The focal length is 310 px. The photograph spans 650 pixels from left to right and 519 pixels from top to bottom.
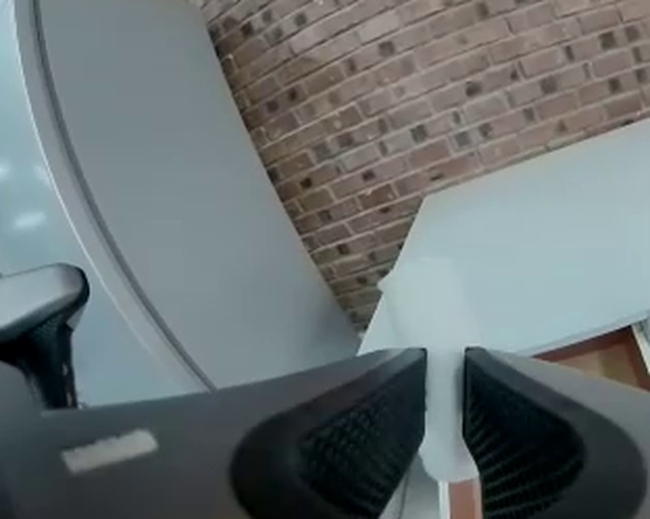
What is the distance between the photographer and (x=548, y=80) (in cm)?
54.6

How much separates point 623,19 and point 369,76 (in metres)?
0.69

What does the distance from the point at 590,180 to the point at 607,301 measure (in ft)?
1.08

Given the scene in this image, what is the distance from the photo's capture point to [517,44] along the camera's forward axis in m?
0.54

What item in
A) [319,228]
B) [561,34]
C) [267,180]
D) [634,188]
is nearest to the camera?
[634,188]

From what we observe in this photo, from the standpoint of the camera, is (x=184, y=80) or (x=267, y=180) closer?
(x=184, y=80)

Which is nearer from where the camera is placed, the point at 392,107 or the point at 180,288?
the point at 180,288

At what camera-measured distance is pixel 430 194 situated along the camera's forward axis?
32.31 inches

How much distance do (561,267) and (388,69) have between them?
2.157ft

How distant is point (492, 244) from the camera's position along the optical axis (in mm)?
435

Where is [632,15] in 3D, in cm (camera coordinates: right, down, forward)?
(69.3, -59.0, 36.3)

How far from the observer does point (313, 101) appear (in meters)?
0.83

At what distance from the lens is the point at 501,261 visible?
0.39m

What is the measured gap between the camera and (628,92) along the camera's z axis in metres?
0.46

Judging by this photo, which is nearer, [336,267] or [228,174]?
[228,174]

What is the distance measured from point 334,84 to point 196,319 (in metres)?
0.64

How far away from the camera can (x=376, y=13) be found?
0.65 metres

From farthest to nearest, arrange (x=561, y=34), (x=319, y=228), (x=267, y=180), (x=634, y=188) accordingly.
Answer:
(x=319, y=228) → (x=267, y=180) → (x=561, y=34) → (x=634, y=188)

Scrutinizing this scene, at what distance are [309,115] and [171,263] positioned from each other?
529mm

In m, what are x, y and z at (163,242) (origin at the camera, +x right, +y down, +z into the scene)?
(-0.289, -0.022, 0.586)

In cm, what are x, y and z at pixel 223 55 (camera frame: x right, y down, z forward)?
(-34.5, -58.3, 87.5)

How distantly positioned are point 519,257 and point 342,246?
0.68 metres

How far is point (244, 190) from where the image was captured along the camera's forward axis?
2.673ft
